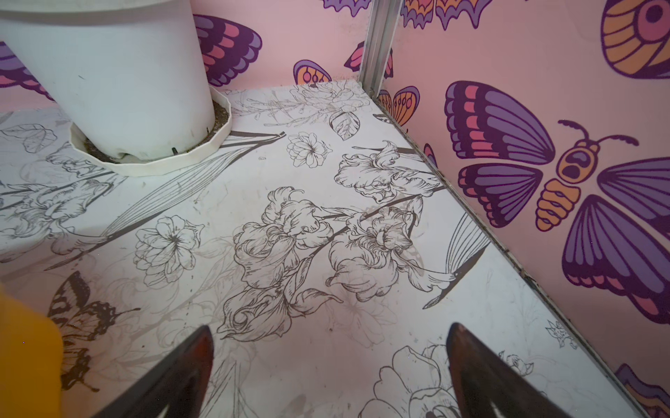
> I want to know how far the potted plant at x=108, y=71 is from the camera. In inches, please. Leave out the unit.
7.4
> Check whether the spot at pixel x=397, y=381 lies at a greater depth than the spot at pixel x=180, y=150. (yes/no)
no
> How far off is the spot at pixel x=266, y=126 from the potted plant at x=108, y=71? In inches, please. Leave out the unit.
6.4
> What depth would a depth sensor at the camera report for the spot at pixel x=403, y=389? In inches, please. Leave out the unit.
6.4
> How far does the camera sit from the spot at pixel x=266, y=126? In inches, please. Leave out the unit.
12.8
